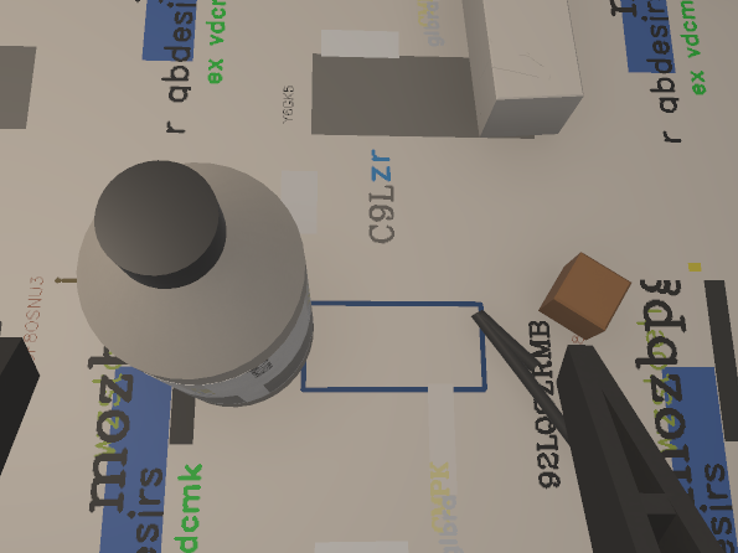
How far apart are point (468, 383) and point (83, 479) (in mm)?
169

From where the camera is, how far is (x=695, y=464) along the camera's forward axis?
305 mm

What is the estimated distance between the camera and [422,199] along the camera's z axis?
33.1 centimetres

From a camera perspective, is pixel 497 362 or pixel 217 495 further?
pixel 497 362

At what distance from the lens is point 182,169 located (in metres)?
0.174

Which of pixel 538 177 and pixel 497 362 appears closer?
pixel 497 362

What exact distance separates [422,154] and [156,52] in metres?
0.140

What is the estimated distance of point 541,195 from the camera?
33.5cm

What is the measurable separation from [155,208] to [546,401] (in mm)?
198

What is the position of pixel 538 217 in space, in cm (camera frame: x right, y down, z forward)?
(8.1, -2.8, 33.2)

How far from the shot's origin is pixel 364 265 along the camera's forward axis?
321mm

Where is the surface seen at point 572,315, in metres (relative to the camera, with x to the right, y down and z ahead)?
(0.088, 0.017, 0.300)

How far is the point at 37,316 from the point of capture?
307mm

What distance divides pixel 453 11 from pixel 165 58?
14.7cm

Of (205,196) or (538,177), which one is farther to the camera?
(538,177)

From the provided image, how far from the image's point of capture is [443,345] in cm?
31.3

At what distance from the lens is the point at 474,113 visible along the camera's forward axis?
0.344 metres
